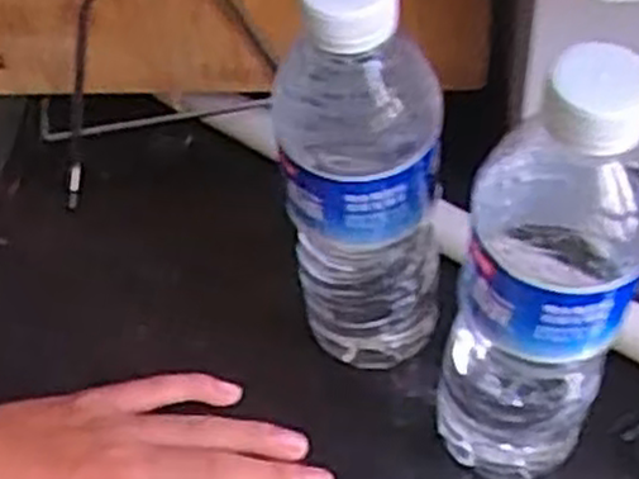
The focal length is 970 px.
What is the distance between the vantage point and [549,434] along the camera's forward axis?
427 millimetres

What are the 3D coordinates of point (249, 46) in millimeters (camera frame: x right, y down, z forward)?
(-37, -103, 522)

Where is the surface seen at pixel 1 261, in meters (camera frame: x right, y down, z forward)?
(-0.198, 0.014, 0.615)

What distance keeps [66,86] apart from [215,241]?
0.126m

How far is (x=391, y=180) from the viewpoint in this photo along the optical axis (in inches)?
14.05

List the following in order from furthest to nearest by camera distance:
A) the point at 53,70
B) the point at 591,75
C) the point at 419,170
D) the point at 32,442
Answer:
1. the point at 53,70
2. the point at 32,442
3. the point at 419,170
4. the point at 591,75

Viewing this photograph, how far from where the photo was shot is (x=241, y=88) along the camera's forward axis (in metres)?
0.549

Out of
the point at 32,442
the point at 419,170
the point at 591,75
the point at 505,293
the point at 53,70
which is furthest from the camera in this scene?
the point at 53,70

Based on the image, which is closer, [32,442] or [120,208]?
[32,442]

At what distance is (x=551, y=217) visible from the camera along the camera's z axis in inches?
14.79

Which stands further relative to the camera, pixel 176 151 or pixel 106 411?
pixel 176 151

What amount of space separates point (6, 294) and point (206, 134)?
0.575ft

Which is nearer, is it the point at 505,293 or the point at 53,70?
the point at 505,293

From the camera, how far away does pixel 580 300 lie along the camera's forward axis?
1.055 ft

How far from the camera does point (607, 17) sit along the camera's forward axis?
0.348 metres

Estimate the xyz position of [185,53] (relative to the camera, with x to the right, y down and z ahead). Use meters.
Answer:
(-0.073, -0.101, 0.532)

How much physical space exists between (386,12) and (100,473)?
244mm

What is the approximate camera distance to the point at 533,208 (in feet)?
1.214

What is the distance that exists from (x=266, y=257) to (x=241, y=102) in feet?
0.338

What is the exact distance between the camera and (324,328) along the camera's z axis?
1.538 ft

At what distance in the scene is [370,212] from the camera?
1.214ft

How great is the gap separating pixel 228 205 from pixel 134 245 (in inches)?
2.50

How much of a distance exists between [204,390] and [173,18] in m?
0.192
